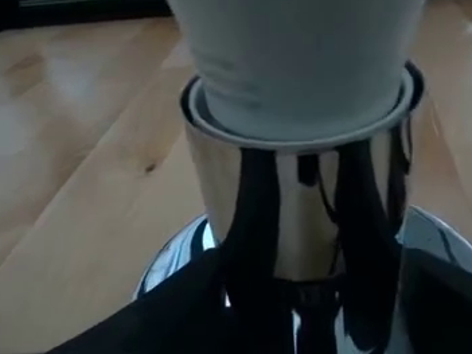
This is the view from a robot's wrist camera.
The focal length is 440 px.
Measure the gap from the fingertips to the bulb.
6.5 cm
